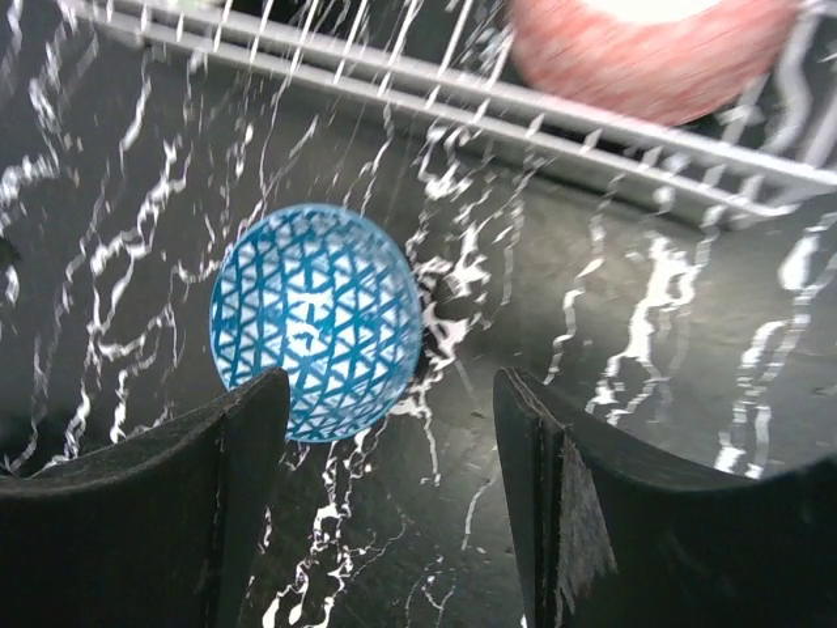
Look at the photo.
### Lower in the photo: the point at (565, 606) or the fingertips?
The point at (565, 606)

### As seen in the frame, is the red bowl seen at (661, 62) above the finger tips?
Yes

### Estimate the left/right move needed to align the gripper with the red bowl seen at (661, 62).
Right by 98 millimetres

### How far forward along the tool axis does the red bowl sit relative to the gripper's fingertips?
Approximately 106 millimetres

